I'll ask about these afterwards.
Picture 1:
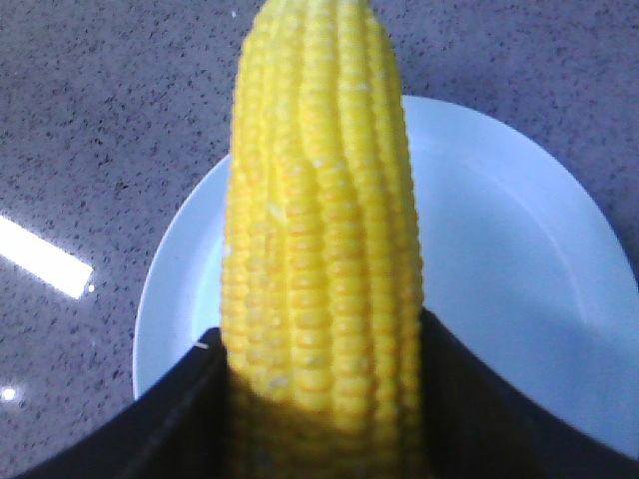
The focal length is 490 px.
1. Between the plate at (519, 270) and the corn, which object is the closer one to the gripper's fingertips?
The corn.
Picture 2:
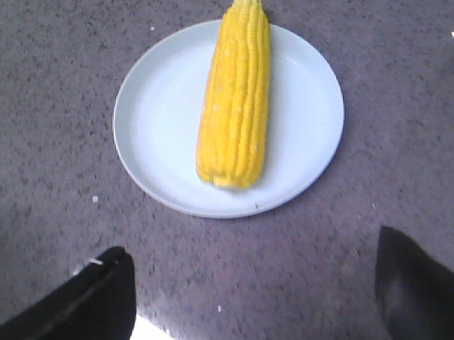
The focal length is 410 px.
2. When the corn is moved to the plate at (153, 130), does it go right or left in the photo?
Left.
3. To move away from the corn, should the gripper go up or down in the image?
Down.
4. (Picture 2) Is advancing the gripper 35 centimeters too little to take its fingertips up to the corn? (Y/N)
N.
